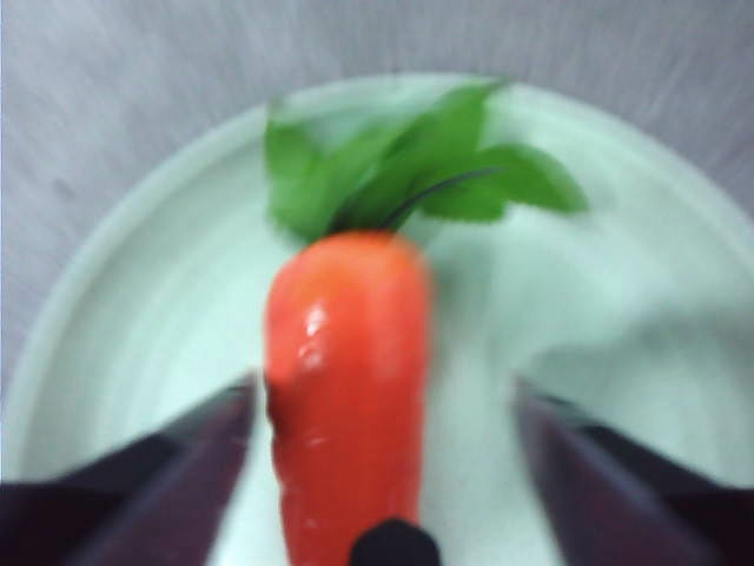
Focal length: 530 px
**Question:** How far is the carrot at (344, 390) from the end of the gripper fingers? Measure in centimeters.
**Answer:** 2.4 cm

